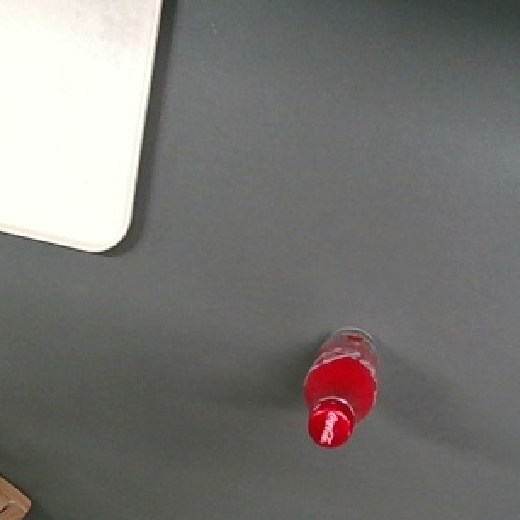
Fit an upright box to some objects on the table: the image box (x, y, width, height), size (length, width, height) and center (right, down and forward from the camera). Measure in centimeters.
- red bottle: [304, 328, 73, 121], [4.5, 4.2, 18.8], [6.3, 8.3, 47.5] cm

